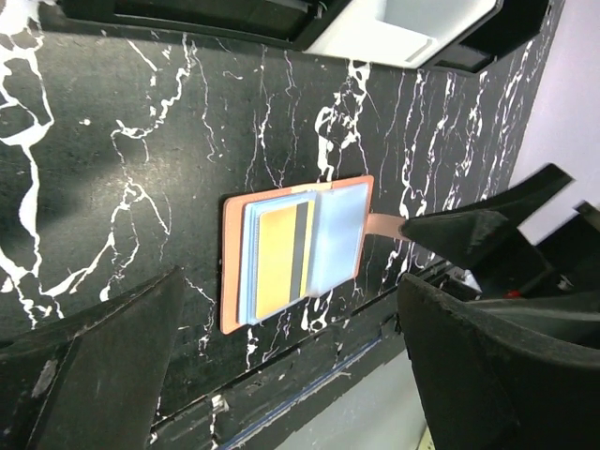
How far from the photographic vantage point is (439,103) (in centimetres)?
38.9

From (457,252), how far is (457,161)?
0.23m

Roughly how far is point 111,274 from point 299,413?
28.6 centimetres

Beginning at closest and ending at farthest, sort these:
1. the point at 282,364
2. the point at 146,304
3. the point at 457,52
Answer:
the point at 146,304, the point at 457,52, the point at 282,364

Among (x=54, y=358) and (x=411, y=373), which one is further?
(x=411, y=373)

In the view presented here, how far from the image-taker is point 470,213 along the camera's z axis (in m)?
0.27

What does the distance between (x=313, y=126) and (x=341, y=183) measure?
0.06 meters

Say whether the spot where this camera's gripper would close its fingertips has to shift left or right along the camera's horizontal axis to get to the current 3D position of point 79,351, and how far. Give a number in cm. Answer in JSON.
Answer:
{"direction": "left", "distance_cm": 4.2}

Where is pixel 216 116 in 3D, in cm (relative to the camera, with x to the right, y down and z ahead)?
(-4.5, -6.4, 21.1)

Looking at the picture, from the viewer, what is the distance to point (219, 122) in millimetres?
214

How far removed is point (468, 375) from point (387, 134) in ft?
0.94

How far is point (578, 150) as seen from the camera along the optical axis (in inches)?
24.21

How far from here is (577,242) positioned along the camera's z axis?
0.24 metres

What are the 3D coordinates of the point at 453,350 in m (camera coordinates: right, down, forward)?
(0.040, 0.031, 0.092)

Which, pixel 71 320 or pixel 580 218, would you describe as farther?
pixel 580 218

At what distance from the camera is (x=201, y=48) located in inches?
7.56

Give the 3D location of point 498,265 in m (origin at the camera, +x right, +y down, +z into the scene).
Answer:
(0.156, 0.029, 0.278)

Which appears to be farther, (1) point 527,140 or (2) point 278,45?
(1) point 527,140

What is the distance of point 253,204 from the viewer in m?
0.24

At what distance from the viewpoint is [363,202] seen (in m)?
0.33

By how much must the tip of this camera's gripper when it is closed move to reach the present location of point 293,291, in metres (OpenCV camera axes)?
(0.002, 0.033, 0.151)

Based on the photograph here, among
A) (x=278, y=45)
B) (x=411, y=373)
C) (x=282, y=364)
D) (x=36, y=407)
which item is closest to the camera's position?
(x=36, y=407)

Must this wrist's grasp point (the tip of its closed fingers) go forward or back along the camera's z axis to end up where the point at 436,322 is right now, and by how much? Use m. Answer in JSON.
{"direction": "back", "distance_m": 0.046}

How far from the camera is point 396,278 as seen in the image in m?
0.46

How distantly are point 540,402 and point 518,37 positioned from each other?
35.6 cm

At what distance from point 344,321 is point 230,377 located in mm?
153

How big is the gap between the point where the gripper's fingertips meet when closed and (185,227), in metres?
0.10
